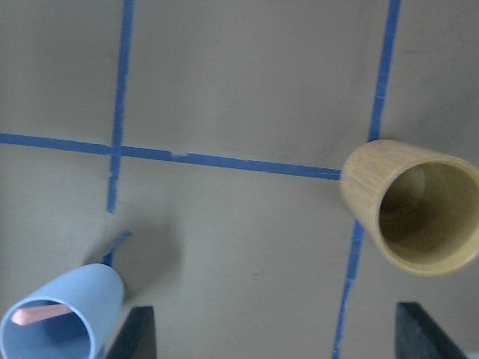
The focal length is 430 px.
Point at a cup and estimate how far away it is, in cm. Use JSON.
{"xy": [426, 205], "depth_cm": 37.7}
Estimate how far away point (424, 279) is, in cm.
42.1
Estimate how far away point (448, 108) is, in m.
0.398
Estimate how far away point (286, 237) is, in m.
0.423
